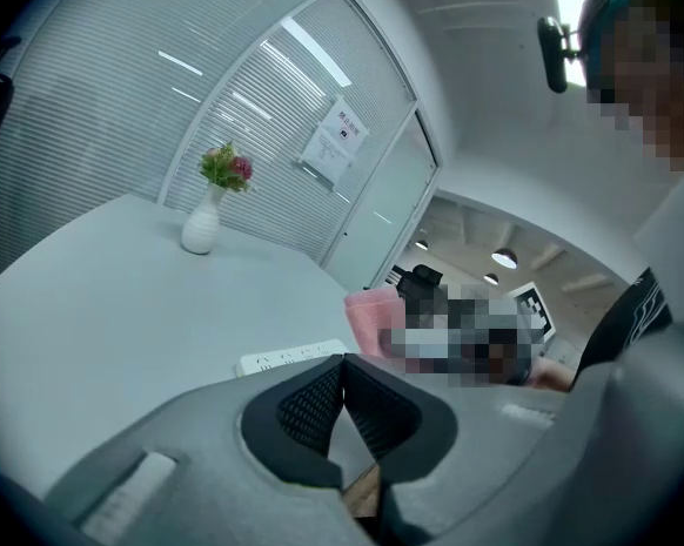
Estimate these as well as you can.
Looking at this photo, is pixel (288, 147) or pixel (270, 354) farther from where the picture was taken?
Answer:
Pixel (288, 147)
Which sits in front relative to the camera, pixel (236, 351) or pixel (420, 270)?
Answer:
Pixel (236, 351)
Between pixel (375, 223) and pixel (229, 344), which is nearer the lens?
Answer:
Pixel (229, 344)
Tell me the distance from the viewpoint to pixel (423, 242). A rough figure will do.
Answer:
4.73 m
